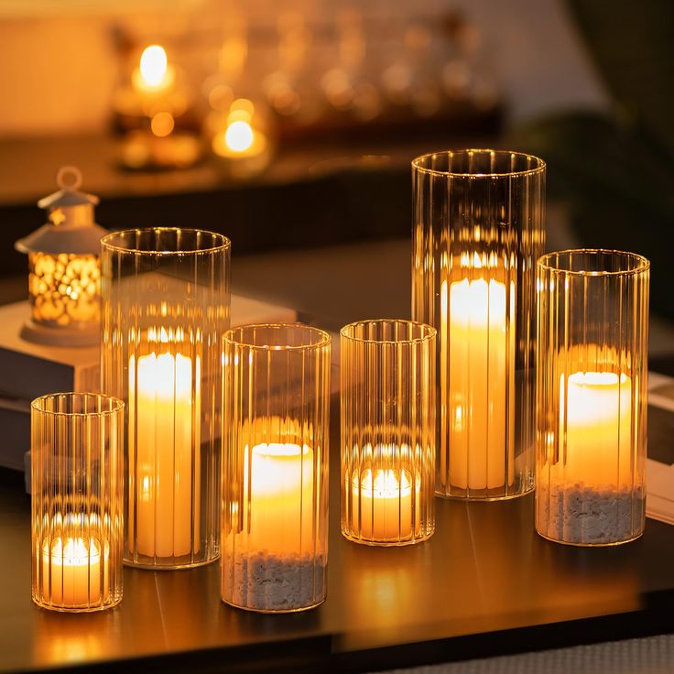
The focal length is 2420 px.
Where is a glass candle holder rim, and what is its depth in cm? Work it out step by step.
Location: (479, 175)
Opposite edges: (412, 163), (545, 164)
Apparent size = √((545 - 412)² + (164 - 163)²) = 133 px
True size ≈ 7.9 cm
Depth = focal length × true size / apparent size = 2420 × 7.9 / 133 = 143.7 cm
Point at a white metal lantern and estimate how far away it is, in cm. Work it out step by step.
Location: (64, 268)
Opposite edges: (62, 345), (70, 166)
Apparent size = √((70 - 62)² + (345 - 166)²) = 179 px
True size ≈ 11.4 cm
Depth = focal length × true size / apparent size = 2420 × 11.4 / 179 = 154.1 cm
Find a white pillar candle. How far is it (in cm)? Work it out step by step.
Location: (477, 383)
Opposite edges: (475, 280), (481, 489)
Apparent size = √((481 - 475)² + (489 - 280)²) = 209 px
True size ≈ 12.5 cm
Depth = focal length × true size / apparent size = 2420 × 12.5 / 209 = 144.7 cm
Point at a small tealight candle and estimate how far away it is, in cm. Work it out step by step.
Location: (386, 505)
Opposite edges: (370, 470), (399, 539)
Apparent size = √((399 - 370)² + (539 - 470)²) = 75 px
True size ≈ 4.3 cm
Depth = focal length × true size / apparent size = 2420 × 4.3 / 75 = 138.7 cm
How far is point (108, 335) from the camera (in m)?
1.360
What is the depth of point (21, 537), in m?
1.396
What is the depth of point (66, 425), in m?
1.292
